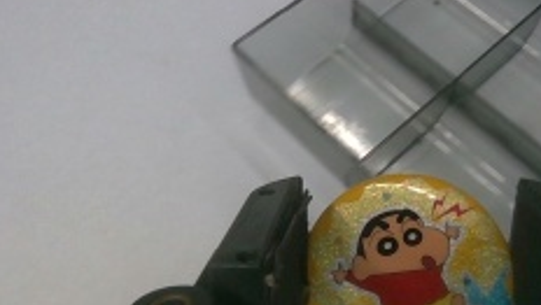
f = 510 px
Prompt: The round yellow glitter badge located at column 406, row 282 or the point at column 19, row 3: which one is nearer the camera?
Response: The round yellow glitter badge located at column 406, row 282.

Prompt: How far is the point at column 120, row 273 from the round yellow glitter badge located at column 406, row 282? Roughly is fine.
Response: They're about 15 cm apart.

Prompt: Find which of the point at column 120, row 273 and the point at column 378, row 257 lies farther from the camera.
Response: The point at column 120, row 273, I'd say.

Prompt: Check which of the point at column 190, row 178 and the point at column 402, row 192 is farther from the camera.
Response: That's the point at column 190, row 178.

